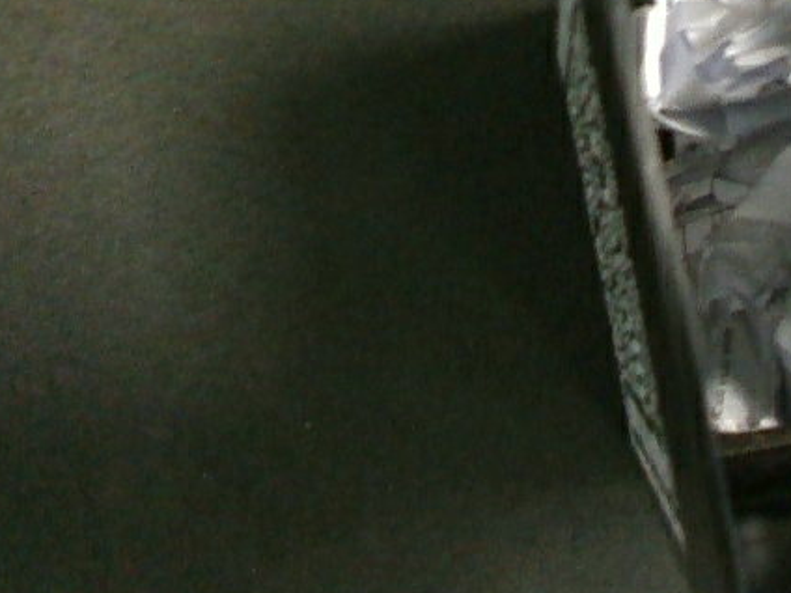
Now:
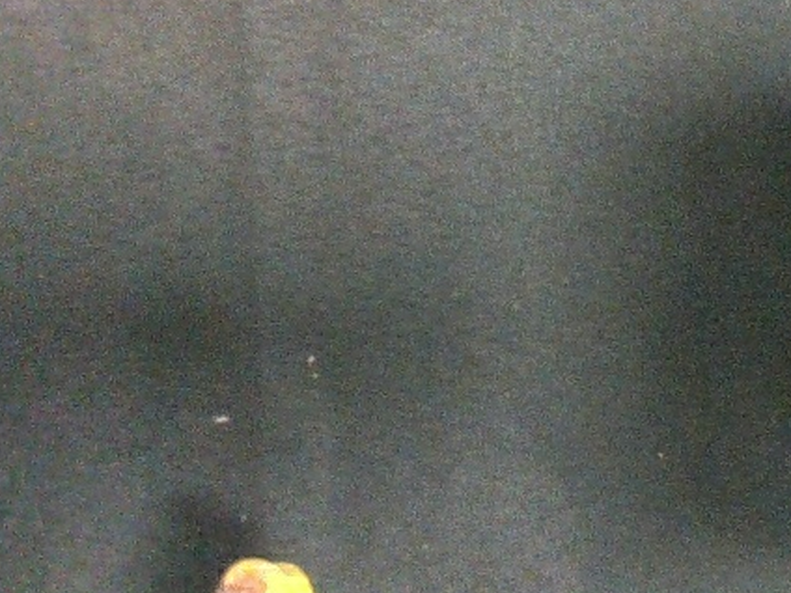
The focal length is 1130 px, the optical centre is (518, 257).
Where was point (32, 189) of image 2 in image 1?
out of view
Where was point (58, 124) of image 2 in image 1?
out of view
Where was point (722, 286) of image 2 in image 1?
[334, 246]
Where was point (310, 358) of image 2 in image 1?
out of view
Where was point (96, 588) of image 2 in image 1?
out of view
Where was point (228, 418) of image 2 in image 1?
out of view
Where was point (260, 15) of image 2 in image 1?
out of view
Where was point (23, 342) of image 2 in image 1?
out of view
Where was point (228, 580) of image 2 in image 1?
out of view
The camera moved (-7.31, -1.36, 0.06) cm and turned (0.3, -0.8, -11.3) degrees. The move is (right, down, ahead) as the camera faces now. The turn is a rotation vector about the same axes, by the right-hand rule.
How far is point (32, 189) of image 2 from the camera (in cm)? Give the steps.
In image 1: out of view, so can't triangulate
Depth ≈ 22.8 cm
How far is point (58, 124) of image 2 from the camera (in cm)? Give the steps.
In image 1: out of view, so can't triangulate
Depth ≈ 22.8 cm
